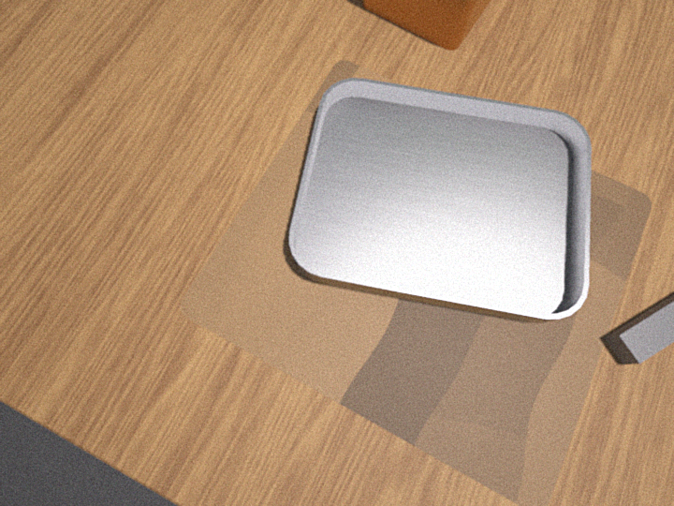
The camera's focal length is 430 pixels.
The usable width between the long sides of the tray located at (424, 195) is 16.0cm.
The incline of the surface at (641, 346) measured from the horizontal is 0 degrees.
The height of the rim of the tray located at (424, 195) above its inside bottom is 2.0cm.
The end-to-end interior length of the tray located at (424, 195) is 20.5cm.
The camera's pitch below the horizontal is 73 degrees.
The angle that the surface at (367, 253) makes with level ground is 0 degrees.
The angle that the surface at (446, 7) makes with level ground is 90 degrees.
